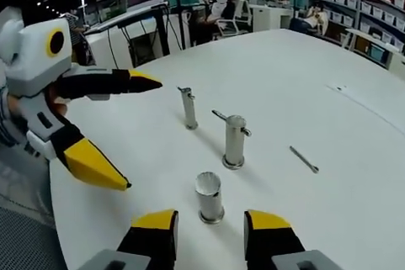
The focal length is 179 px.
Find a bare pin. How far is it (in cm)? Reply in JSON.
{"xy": [209, 195], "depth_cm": 11.7}
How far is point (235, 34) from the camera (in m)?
2.245
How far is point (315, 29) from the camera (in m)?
2.851
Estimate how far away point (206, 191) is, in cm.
11.9
